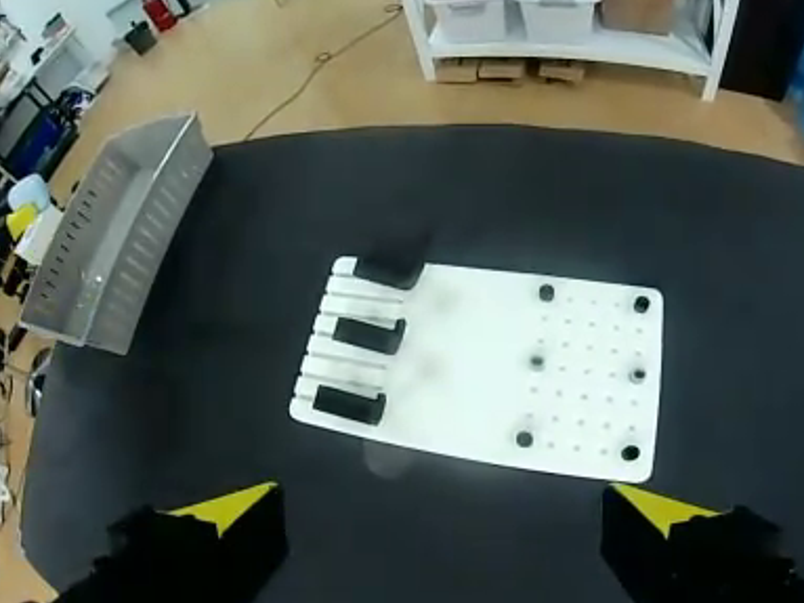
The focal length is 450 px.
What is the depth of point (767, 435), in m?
0.29
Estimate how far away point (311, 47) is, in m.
1.91
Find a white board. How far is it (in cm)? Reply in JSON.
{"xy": [494, 366], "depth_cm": 34.6}
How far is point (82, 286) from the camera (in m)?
0.50
